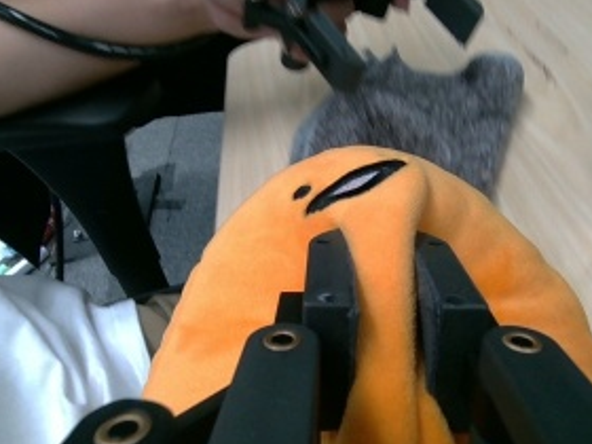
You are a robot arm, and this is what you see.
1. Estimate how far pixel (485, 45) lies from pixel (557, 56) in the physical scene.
approx. 6.0 cm
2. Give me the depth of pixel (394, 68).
approx. 36.2 cm
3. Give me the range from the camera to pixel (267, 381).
approx. 6.1 cm
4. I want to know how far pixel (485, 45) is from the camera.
approx. 38.7 cm
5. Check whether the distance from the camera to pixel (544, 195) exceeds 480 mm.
no
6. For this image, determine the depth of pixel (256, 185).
approx. 34.7 cm
